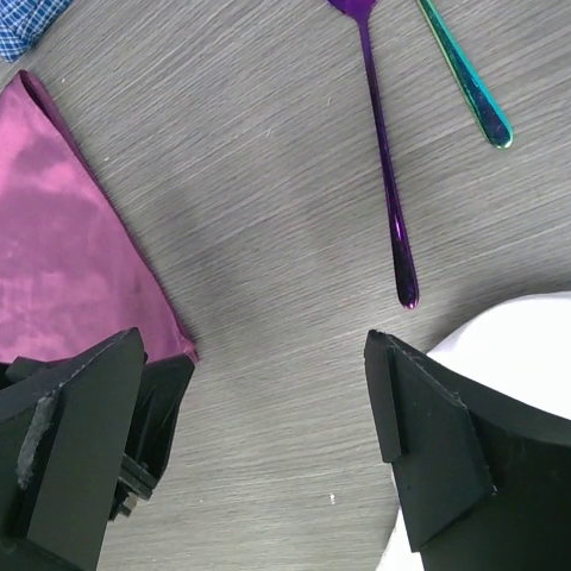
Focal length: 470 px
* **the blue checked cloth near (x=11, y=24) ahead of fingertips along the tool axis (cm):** 25
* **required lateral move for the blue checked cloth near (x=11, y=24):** left
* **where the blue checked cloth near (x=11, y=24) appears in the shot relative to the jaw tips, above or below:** above
